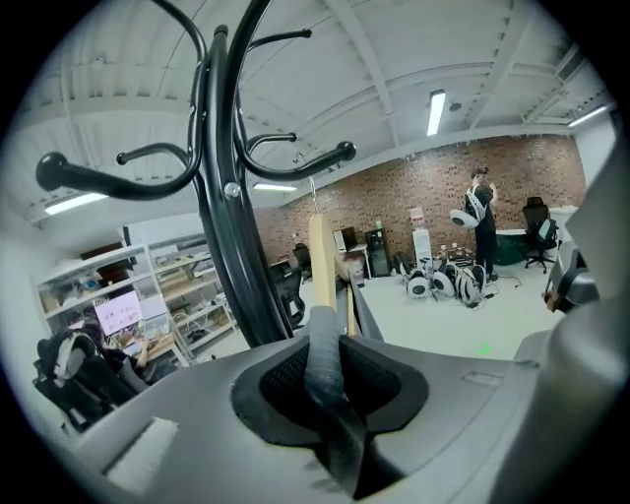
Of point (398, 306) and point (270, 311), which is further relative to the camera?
point (398, 306)

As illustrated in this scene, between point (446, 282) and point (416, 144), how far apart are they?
2673 millimetres

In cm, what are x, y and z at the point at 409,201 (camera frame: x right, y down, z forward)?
(187.9, -109.5, 267.1)

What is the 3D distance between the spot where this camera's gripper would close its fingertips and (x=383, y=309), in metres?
2.163

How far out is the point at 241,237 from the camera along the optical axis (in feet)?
0.363

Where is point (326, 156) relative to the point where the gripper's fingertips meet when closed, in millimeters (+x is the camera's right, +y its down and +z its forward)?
(1, -152, 23)

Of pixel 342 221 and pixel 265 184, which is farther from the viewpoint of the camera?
pixel 342 221

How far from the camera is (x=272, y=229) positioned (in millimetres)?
4890

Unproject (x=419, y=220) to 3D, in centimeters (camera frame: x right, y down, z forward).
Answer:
(195.4, -64.2, 247.3)

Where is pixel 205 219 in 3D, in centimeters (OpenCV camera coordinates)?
(-9.1, -2.9, 10.3)

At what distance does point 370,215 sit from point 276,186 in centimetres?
214.0

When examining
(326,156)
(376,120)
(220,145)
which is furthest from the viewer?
(376,120)

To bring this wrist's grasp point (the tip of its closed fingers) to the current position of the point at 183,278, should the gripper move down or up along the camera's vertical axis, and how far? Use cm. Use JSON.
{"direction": "down", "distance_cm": 28.9}

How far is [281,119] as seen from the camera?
148.3 centimetres

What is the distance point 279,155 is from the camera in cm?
229.9

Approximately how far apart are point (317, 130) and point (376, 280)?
2944 millimetres

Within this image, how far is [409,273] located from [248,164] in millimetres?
2620

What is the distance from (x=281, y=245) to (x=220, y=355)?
369.1 cm

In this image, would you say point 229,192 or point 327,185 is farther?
point 327,185

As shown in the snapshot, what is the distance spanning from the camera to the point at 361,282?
3008 millimetres

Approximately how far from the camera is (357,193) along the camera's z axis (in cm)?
318.7

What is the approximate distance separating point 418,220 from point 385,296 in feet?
5.256

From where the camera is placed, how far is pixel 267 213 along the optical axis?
15.501 feet

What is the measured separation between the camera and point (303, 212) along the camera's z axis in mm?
4055

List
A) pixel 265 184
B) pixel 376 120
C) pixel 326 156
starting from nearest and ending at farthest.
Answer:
pixel 326 156 < pixel 376 120 < pixel 265 184

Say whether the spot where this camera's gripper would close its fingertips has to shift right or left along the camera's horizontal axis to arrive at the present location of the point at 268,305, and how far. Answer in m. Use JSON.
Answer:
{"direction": "left", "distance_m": 0.050}

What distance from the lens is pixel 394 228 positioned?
2977 mm
